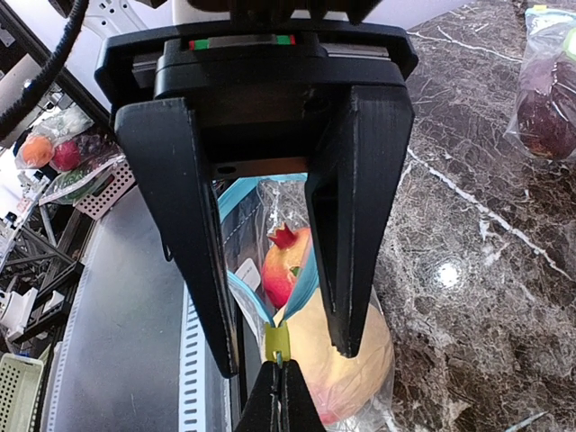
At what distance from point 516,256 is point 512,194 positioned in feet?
0.20

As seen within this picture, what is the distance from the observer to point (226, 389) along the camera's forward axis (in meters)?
0.25

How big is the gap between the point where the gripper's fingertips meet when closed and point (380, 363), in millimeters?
79

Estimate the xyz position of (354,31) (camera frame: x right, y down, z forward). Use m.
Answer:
(0.022, -0.056, 0.079)

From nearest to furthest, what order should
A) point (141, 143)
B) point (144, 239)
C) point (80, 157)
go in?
point (141, 143), point (144, 239), point (80, 157)

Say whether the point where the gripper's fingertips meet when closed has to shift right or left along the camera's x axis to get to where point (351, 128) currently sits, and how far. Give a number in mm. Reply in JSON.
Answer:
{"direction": "right", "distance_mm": 18}

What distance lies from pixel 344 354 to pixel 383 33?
100 mm

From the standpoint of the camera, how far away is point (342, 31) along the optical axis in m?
0.08

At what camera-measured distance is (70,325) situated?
50.2 centimetres

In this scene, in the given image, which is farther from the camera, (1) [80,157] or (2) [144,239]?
(1) [80,157]

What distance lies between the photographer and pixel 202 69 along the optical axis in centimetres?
7.1

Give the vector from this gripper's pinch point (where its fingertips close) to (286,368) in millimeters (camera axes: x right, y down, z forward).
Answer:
(2, -7, -9)

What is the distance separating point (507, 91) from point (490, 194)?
6.58 inches

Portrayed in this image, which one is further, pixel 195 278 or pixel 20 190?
pixel 20 190

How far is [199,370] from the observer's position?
28.5 cm

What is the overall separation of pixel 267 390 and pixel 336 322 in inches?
1.26

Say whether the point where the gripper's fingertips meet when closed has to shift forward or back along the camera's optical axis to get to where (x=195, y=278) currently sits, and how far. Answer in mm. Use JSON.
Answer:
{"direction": "back", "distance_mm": 20}

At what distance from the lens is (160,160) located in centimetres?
6.9

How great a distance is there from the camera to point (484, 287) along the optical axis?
0.632ft

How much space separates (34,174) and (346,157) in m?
4.16

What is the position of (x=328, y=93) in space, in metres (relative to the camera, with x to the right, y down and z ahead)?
(0.013, -0.033, 0.078)

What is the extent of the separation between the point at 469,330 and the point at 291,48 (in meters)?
0.21

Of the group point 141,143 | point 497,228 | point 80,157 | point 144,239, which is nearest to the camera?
point 141,143

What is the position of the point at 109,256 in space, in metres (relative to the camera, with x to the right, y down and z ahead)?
(-0.353, 0.084, 0.571)

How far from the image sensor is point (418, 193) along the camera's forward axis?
0.28 m

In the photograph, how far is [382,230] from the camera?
8.1cm
